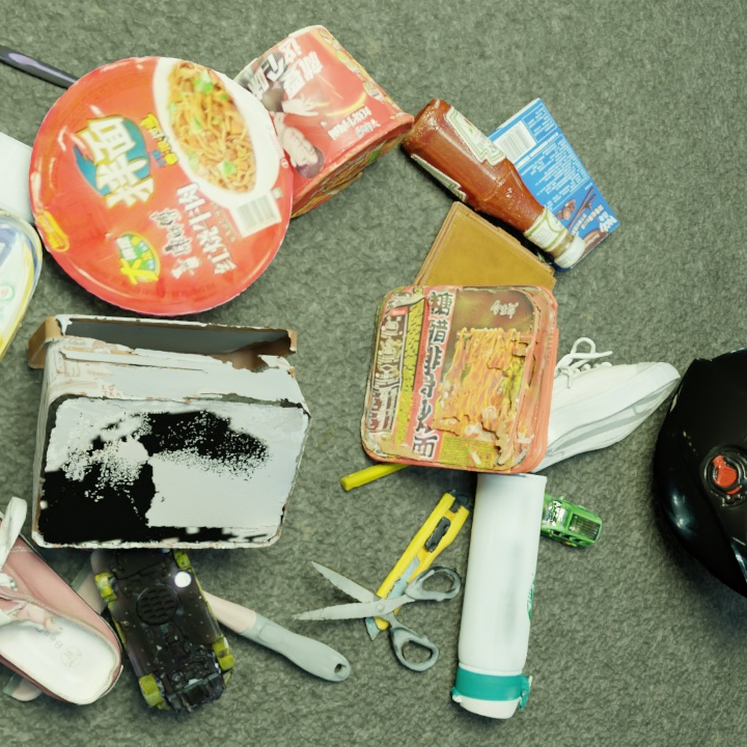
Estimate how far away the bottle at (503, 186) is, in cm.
91.6
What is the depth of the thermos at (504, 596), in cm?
89.3
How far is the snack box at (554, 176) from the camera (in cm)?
97.6
